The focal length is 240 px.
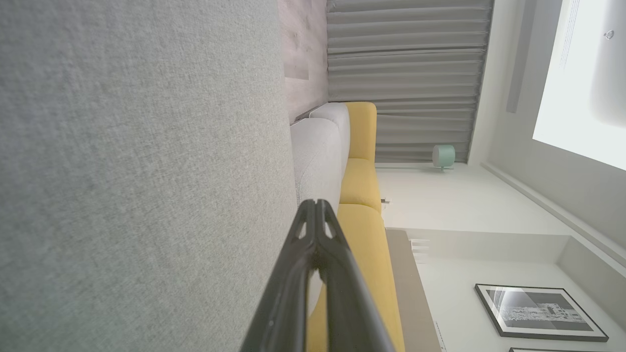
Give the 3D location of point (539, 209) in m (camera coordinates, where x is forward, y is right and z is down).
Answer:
(2.241, 2.168, 0.321)

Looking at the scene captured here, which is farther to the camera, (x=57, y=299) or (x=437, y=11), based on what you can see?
(x=437, y=11)

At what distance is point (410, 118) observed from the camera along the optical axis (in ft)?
11.638

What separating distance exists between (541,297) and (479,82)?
2.751 meters

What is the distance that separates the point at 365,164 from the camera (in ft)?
8.839

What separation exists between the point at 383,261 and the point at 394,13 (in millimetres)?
3255

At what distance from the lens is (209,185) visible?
17.4cm

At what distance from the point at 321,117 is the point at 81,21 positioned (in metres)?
1.642

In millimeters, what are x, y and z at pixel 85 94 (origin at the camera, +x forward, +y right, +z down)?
(99, -94, -34)

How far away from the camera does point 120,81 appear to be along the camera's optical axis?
11.2 centimetres

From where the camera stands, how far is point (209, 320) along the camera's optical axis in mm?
173

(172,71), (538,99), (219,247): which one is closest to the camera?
(172,71)

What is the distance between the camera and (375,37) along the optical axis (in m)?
3.287

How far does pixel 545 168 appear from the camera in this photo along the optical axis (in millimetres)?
2420

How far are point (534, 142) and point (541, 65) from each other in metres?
0.810

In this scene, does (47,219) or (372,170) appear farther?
(372,170)

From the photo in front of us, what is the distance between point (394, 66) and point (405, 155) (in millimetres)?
1262

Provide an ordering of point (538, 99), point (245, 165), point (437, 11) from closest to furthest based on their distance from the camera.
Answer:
point (245, 165) < point (538, 99) < point (437, 11)

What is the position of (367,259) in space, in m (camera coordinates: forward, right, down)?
(1.204, 0.272, 0.418)

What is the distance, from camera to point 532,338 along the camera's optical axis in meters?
1.252

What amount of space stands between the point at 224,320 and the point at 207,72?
19.1 cm

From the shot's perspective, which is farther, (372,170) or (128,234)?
(372,170)

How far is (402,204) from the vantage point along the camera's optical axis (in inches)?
95.34
